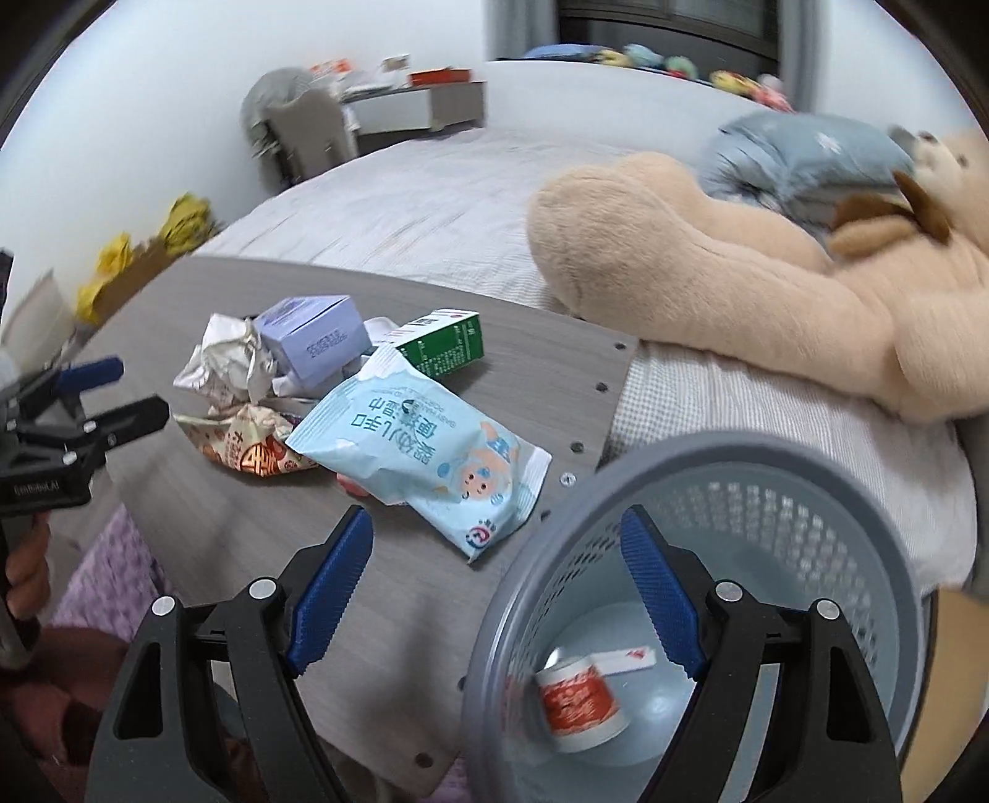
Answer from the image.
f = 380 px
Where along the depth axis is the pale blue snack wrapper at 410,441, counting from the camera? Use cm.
15.0 cm
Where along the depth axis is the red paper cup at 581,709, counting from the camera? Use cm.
24.1 cm
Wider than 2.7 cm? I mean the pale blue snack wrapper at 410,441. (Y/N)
Y
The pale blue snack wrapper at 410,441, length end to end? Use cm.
10.8 cm
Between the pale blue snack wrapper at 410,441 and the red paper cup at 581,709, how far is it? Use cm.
26.8 cm
